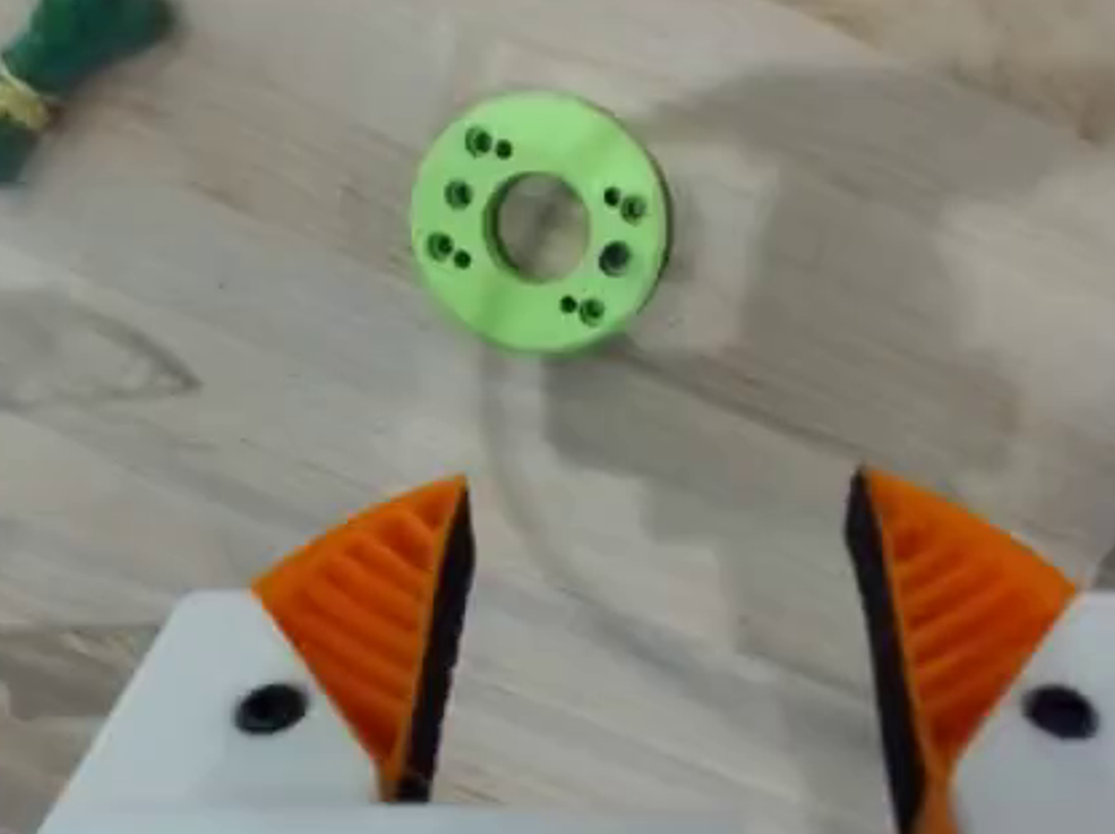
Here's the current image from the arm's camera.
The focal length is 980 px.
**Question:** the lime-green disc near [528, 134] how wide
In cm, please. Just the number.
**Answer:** 8.8

